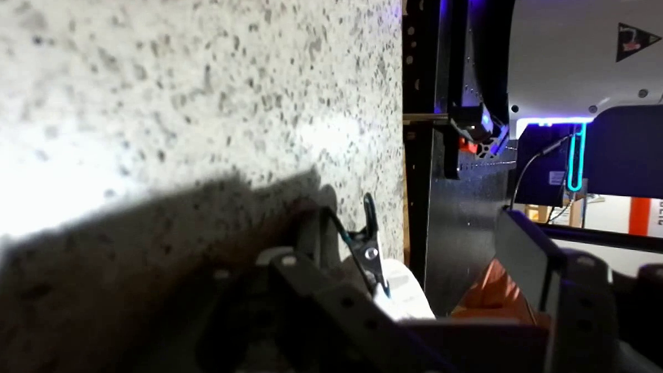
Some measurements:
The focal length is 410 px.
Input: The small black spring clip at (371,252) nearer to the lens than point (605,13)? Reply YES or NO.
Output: YES.
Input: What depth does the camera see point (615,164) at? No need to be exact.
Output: 76cm from the camera.
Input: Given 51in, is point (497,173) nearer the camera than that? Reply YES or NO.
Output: YES.
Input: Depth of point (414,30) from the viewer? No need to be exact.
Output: Close to 36cm.
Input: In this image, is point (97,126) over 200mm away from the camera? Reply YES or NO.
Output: NO.
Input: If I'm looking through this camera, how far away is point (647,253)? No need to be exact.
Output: Roughly 72cm from the viewpoint.
